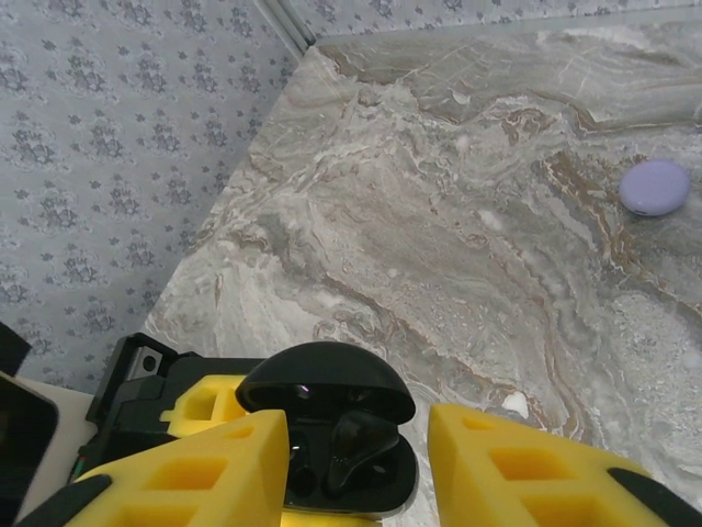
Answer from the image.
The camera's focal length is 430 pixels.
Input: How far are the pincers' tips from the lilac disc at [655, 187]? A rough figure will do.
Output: About 15 in
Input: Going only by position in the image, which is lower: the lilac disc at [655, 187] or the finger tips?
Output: The finger tips
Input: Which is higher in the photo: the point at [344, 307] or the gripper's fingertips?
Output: The point at [344, 307]
